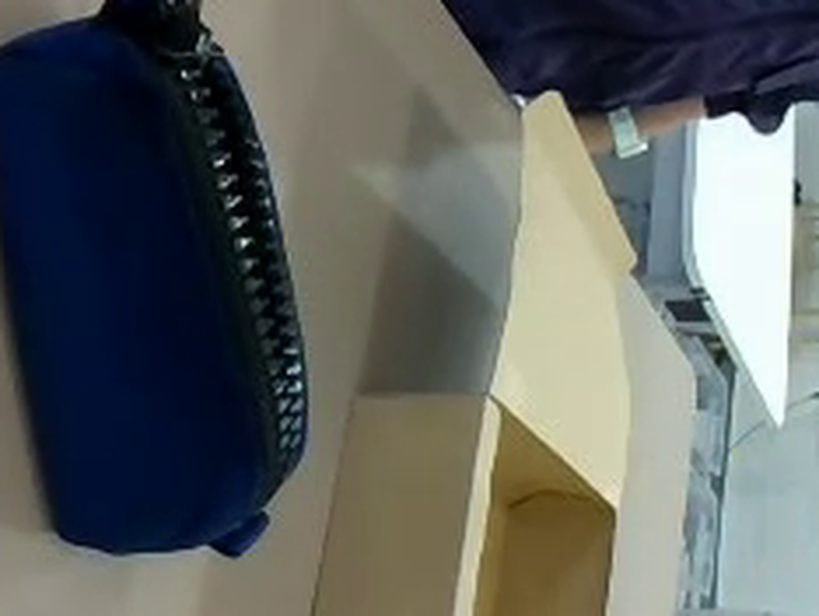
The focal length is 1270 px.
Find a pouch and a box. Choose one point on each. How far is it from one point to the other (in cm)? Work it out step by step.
Pouch: at (134, 288), depth: about 46.1 cm
Box: at (407, 568), depth: about 66.5 cm
Gap across the image: about 17.0 cm
Depth gap = 66.5 - 46.1 = 20.4 cm
Straight-line distance = sqrt(gap across the image^2 + depth gap^2) = sqrt(17.0^2 + 20.4^2) = 26.6 cm
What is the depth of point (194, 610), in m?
0.591
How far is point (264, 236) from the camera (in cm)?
45.5
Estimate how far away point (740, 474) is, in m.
4.387
